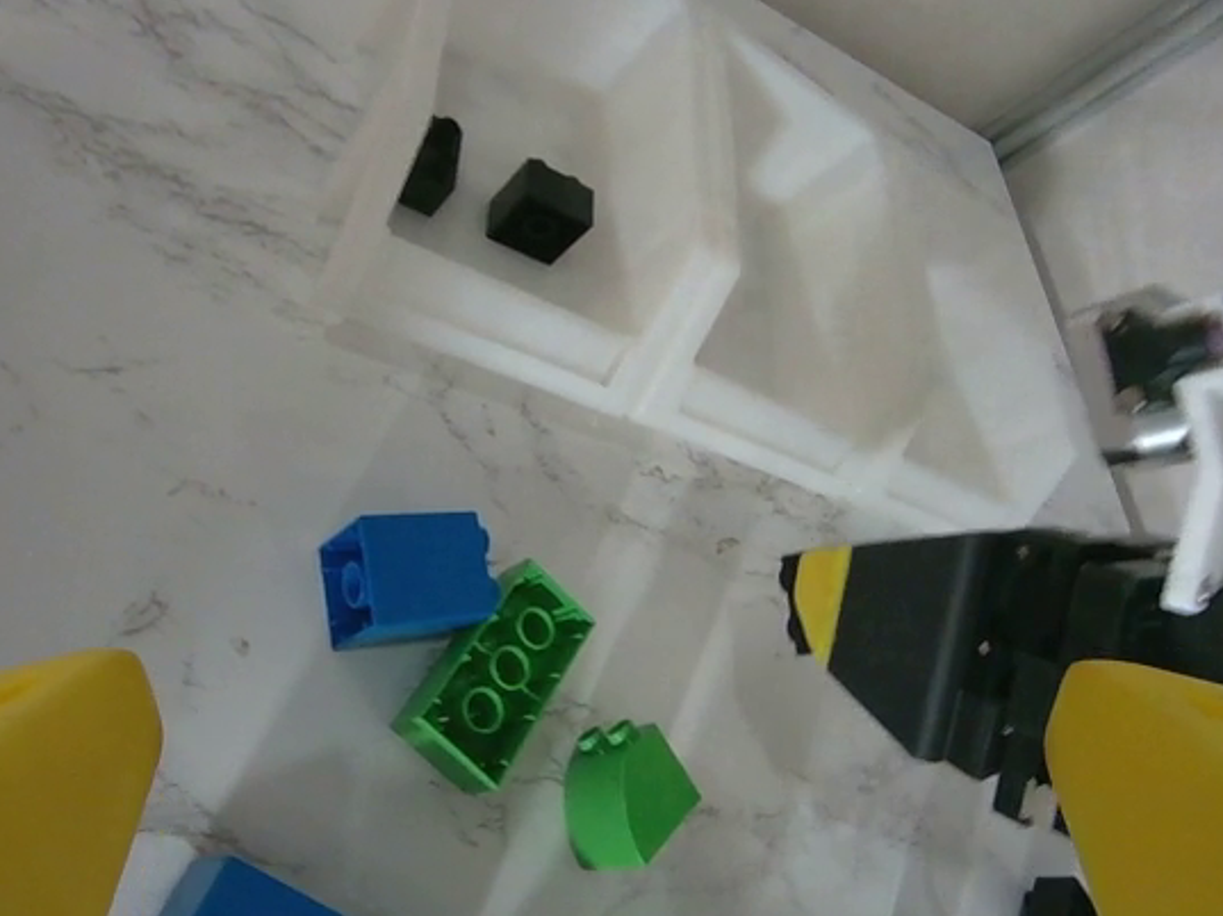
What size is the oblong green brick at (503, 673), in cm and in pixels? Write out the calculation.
Actual size ≈ 6.7 cm
Edge pixels: (436, 769), (563, 591)
Size in the image = √((563 - 436)² + (769 - 591)²) = 219 px
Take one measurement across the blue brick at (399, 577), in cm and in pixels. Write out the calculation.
Actual size ≈ 5.0 cm
Edge pixels: (321, 586), (488, 567)
Size in the image = √((488 - 321)² + (586 - 567)²) = 168 px
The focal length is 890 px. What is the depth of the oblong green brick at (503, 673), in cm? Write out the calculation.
Distance from the camera = focal length × actual size / size in the image = 890 × 6.7 / 219 = 27.2 cm
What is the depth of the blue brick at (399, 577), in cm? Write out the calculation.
Distance from the camera = focal length × actual size / size in the image = 890 × 5.0 / 168 = 26.5 cm
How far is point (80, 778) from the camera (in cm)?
8.1
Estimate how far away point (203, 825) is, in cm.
22.2
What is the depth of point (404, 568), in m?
0.248
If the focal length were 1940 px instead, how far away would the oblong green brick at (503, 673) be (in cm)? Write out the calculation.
Distance from the camera = focal length × actual size / size in the image = 1940 × 6.7 / 219 = 59.4 cm
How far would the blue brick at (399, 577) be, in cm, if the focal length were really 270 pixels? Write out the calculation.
Distance from the camera = focal length × actual size / size in the image = 270 × 5.0 / 168 = 8.0 cm
